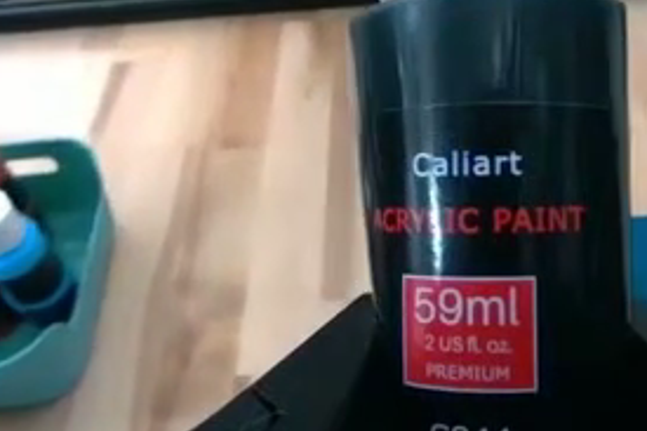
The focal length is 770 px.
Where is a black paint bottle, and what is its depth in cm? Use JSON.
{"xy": [492, 38], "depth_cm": 7.9}
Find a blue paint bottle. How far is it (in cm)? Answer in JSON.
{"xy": [15, 260], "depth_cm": 38.3}
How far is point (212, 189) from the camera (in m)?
0.505
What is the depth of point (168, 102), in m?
0.564
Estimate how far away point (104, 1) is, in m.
0.628
